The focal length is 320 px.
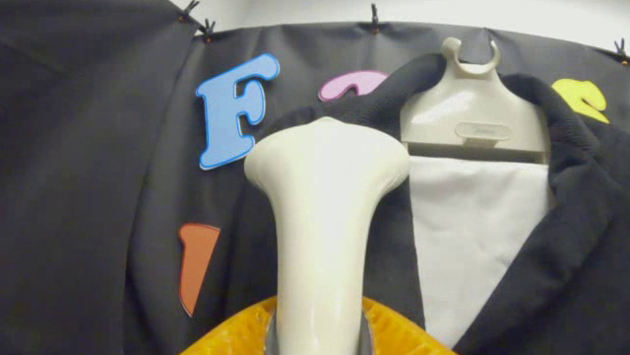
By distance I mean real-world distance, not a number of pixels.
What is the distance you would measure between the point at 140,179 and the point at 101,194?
125mm

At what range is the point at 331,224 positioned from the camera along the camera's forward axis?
12.0 cm

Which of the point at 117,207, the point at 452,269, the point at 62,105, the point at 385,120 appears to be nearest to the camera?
the point at 452,269

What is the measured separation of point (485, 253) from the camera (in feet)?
0.614

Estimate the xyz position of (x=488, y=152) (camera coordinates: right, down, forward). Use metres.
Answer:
(0.138, -0.022, 0.224)

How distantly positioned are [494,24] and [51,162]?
130.6 cm

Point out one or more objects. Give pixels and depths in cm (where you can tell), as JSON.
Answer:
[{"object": "pale hanger", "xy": [474, 111]}, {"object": "white panel", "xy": [472, 236], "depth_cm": 19.6}]

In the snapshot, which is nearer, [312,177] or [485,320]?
[312,177]

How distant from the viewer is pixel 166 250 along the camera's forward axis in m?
0.710

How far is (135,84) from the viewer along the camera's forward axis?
727 mm

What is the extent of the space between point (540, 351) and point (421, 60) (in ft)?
1.003

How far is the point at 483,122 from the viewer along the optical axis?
235 mm

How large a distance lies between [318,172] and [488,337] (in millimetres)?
164

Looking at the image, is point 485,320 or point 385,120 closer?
point 485,320

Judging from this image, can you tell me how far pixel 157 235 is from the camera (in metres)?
0.714

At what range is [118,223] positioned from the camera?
0.669 meters

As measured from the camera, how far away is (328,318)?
0.098 meters

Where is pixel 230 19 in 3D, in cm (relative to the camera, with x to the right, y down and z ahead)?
(-41.9, -88.5, 133.5)
